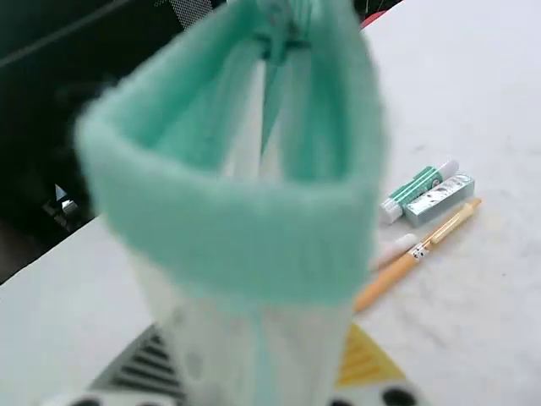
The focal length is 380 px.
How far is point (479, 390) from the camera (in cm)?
22.8
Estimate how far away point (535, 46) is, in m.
0.429
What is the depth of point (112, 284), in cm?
40.6
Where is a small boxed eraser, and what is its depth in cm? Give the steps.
Pixel: (459, 186)
Endpoints: (407, 218), (473, 178)
Apparent span = sqrt((473 - 407)**2 + (218 - 178)**2) = 77 px
Real span ~ 6.3 cm
Depth = focal length * real span / apparent span = 380 * 6.3 / 77 = 31.1 cm
